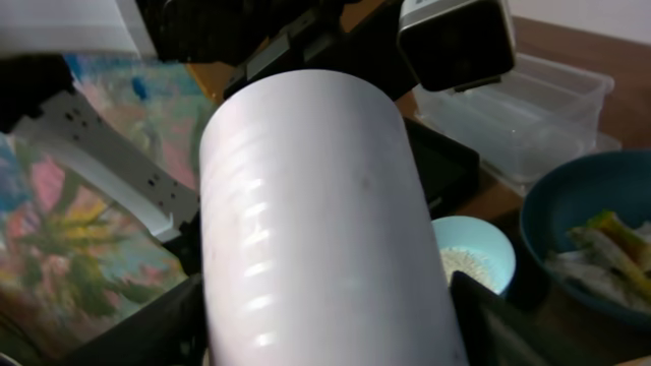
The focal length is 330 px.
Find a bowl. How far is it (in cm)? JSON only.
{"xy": [464, 233], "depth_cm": 38.6}
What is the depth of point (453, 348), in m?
0.08
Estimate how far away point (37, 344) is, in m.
1.27
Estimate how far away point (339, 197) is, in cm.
8.0
